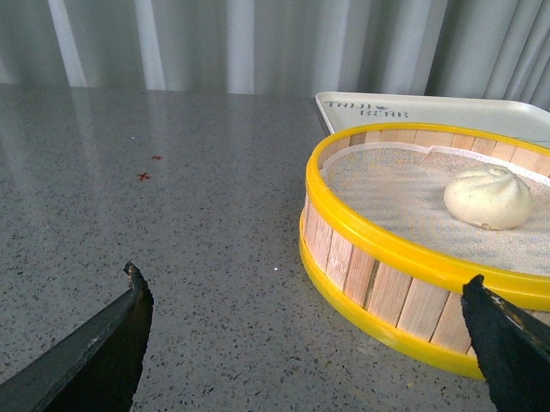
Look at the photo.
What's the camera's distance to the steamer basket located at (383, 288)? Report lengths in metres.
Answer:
0.196 metres
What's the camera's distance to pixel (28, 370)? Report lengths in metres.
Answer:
0.065 metres
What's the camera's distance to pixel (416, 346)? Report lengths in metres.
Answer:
0.196 metres
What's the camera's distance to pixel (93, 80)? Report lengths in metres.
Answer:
0.667 metres
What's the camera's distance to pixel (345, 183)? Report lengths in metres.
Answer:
0.312 metres
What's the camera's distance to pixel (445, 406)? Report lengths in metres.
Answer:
0.179 metres
